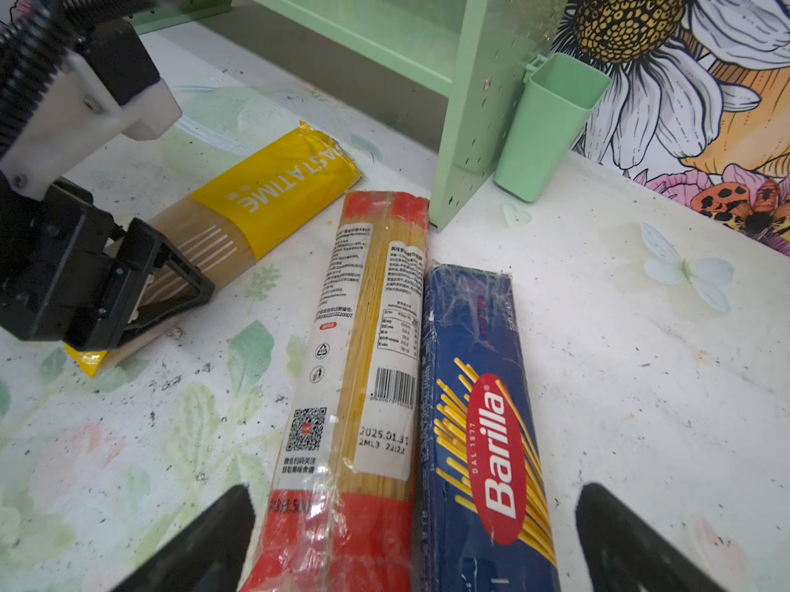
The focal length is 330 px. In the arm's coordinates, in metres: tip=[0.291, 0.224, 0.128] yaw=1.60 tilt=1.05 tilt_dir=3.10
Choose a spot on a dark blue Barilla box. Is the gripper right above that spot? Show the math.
Dark blue Barilla box: pixel (484, 411)
Spot straight below the gripper: (389, 522)
Error right in the picture ≈ 0.053 m
Error up in the picture ≈ 0.051 m
Picture right, in the arm's axes = (cos(yaw), sin(yaw)) = (cos(1.60), sin(1.60)) = (-0.029, 1.000)
Picture up, in the arm's axes = (-sin(yaw), cos(yaw)) = (-1.000, -0.029)
Move = error right · picture right + error up · picture up = 0.053 · (-0.029, 1.000) + 0.051 · (-1.000, -0.029) = (-0.053, 0.052) m
Target = tip + move = (0.291, 0.224) + (-0.053, 0.052) = (0.238, 0.276) m
Length of the move = √((-0.053)² + 0.052²) = 0.074 m
Lined up (within 0.02 m)? 0.074 ≥ 0.02, so no
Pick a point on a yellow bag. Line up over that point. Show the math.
Yellow bag: pixel (279, 189)
Spot straight below the gripper: (389, 522)
Error right in the picture ≈ -0.104 m
Error up in the picture ≈ 0.233 m
Picture right, in the arm's axes = (cos(yaw), sin(yaw)) = (cos(1.60), sin(1.60)) = (-0.029, 1.000)
Picture up, in the arm's axes = (-sin(yaw), cos(yaw)) = (-1.000, -0.029)
Move = error right · picture right + error up · picture up = -0.104 · (-0.029, 1.000) + 0.233 · (-1.000, -0.029) = (-0.230, -0.111) m
Target = tip + move = (0.291, 0.224) + (-0.230, -0.111) = (0.061, 0.113) m
Length of the move = √((-0.230)² + (-0.111)²) = 0.255 m
Lined up before moving (within 0.02 m)? 0.255 ≥ 0.02, so no
